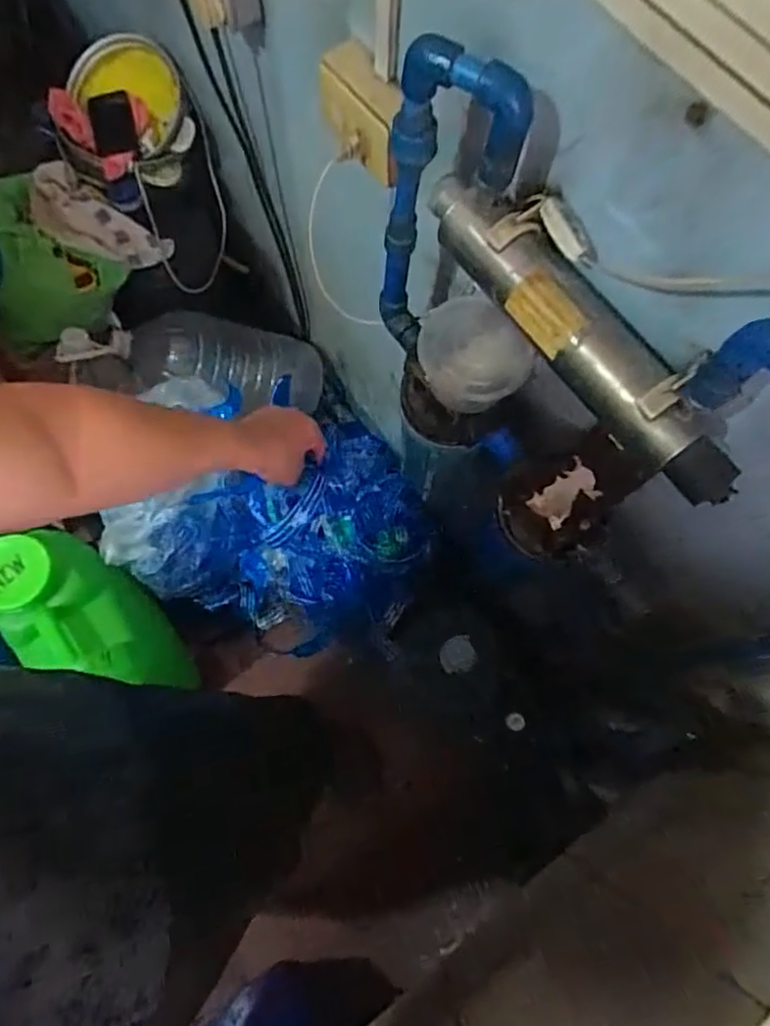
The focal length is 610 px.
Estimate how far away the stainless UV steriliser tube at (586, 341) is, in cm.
50.3
